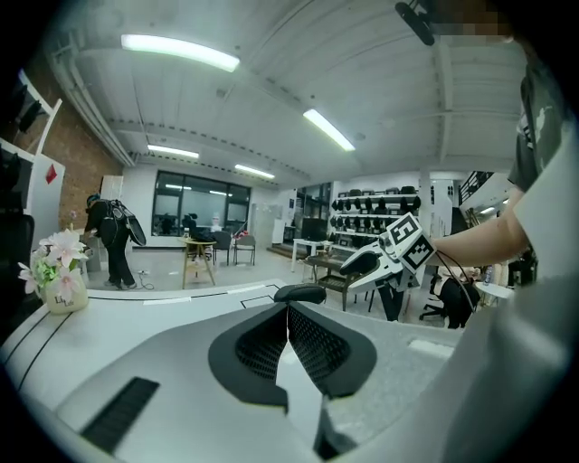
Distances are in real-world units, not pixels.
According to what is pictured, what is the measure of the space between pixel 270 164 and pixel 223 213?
8.144ft

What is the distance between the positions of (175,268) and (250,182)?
390.3 centimetres

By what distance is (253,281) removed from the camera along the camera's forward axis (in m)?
2.367

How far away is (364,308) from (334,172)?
369.3 cm

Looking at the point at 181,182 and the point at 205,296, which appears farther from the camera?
the point at 181,182

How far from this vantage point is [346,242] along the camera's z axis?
3243mm

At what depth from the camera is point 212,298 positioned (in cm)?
35.5

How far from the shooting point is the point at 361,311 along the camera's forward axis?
5.028 feet

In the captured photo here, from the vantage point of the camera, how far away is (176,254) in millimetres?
3285

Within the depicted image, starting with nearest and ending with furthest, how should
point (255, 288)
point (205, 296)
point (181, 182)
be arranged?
point (205, 296), point (255, 288), point (181, 182)

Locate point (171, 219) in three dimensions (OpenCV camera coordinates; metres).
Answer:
(-3.941, -0.412, 3.725)

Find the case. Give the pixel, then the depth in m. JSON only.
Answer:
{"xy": [299, 294], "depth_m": 0.356}

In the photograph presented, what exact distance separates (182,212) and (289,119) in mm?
4315

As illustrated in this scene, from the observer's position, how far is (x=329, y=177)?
4.018 m

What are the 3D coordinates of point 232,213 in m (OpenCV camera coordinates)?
(-2.094, -0.658, 4.824)

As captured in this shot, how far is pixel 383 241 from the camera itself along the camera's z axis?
0.834 feet

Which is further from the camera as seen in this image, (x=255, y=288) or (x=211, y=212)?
(x=211, y=212)

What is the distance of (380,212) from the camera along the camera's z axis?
2.571 m
